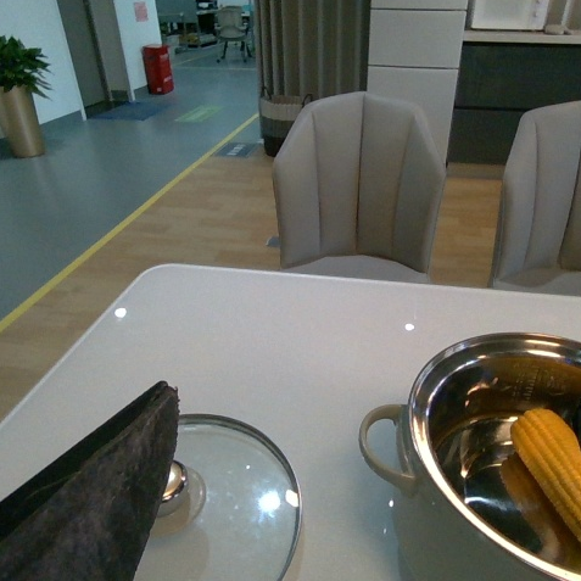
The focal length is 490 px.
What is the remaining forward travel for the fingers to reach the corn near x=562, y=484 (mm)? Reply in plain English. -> The along-axis distance from the fingertips to the corn near x=562, y=484 works out to 185 millimetres.
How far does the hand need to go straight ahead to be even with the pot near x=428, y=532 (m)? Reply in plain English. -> Measured along the approach axis, the fingertips are short of the pot near x=428, y=532 by 0.132 metres.
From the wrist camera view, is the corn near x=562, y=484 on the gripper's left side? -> No
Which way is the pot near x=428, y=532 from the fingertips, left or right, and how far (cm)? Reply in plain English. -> The lateral move that lines the hand up with the pot near x=428, y=532 is 6.1 centimetres right.
